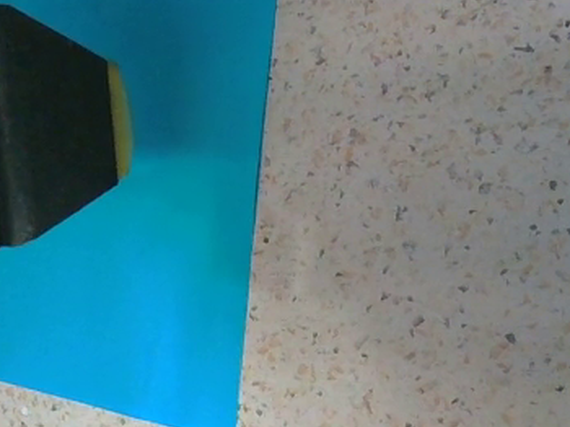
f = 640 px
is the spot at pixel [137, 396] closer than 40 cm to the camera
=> yes
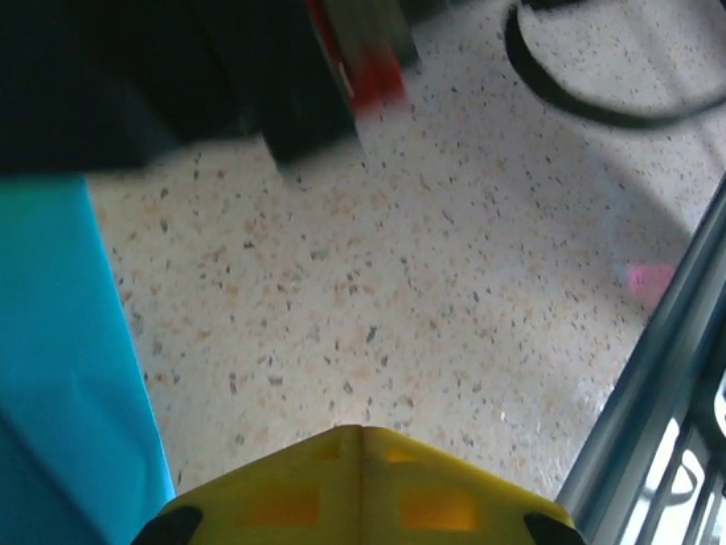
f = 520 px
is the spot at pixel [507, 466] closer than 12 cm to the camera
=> no
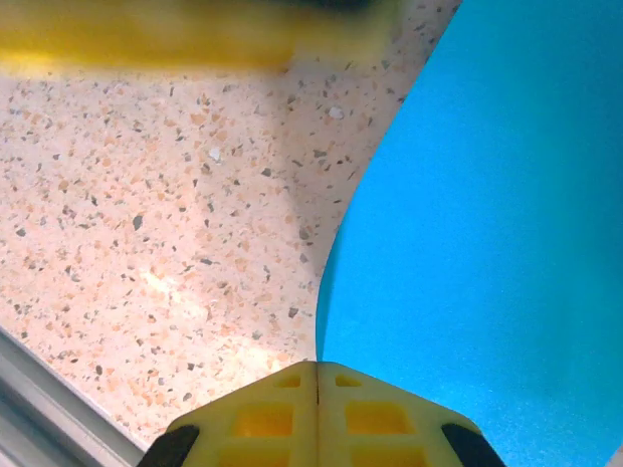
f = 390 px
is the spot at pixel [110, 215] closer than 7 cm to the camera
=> no
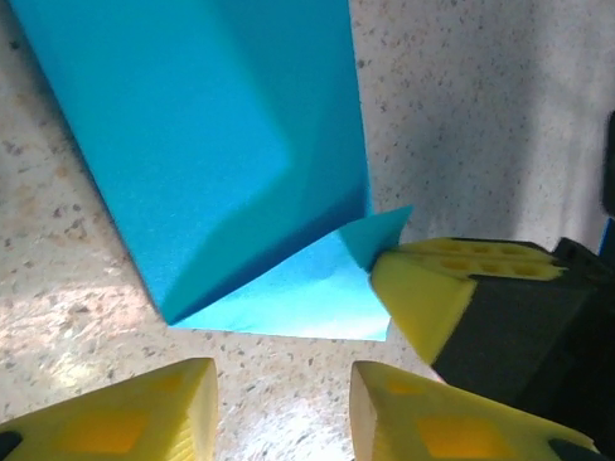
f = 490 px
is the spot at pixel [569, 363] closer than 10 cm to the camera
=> no
